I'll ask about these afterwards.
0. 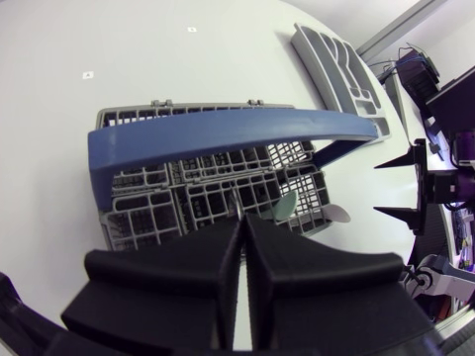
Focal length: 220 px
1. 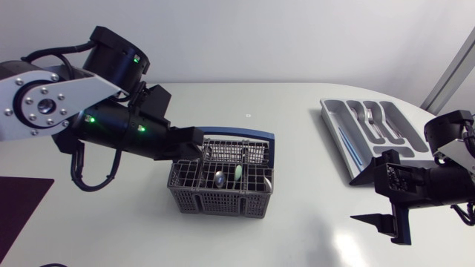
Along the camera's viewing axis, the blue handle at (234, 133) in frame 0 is 8.7 cm out.
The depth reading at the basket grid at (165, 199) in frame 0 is 16.2 cm.
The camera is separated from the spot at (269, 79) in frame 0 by 43.3 cm.
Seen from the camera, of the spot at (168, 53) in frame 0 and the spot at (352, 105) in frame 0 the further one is the spot at (352, 105) in frame 0.
